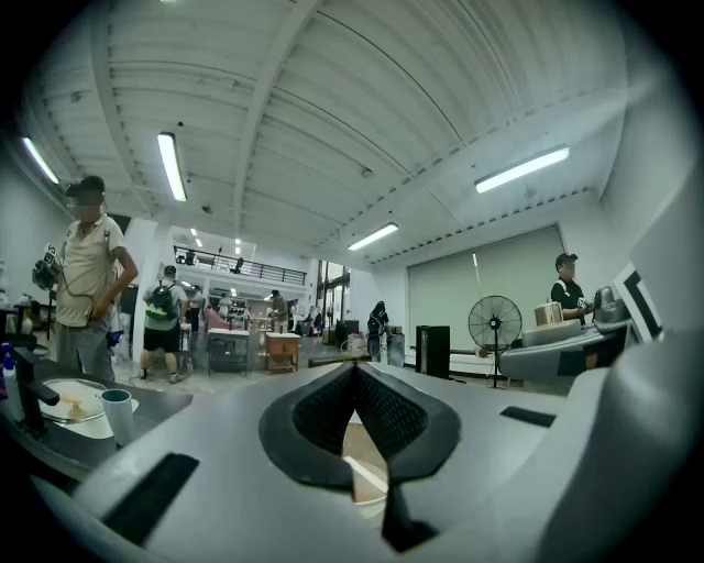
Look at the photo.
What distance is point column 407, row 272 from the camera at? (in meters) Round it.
I'd estimate 3.96 meters.
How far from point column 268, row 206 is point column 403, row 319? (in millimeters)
Looks like 3532 millimeters.
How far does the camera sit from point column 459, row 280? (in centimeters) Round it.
It's roughly 301 centimeters from the lens.
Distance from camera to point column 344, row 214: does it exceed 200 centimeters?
yep
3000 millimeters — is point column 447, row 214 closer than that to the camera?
yep
